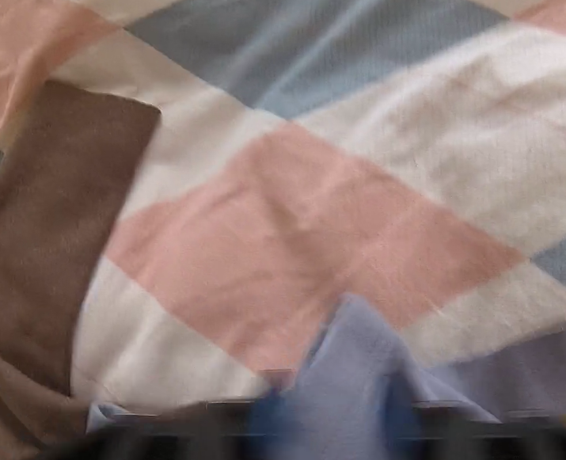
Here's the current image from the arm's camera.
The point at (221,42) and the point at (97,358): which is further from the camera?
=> the point at (221,42)
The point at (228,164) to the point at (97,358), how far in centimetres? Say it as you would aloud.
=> thirteen centimetres
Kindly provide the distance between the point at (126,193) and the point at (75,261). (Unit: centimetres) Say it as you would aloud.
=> five centimetres
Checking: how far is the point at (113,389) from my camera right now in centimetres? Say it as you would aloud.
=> twenty-one centimetres
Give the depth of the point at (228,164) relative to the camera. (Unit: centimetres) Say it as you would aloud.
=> twenty-four centimetres
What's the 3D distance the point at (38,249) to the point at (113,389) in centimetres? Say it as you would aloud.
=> nine centimetres
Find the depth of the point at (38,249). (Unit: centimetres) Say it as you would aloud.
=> twenty-two centimetres
